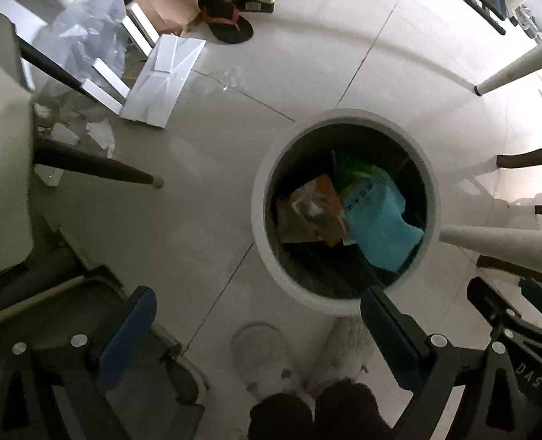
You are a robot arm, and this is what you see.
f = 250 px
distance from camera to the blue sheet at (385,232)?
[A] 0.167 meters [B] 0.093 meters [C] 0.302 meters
C
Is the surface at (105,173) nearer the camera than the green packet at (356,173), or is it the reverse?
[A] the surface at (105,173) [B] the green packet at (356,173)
A
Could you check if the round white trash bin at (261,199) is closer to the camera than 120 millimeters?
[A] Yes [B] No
B
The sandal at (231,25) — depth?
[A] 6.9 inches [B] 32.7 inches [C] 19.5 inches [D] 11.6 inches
C
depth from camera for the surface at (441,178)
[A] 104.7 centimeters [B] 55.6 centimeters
B
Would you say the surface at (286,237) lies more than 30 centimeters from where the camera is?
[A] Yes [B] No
A
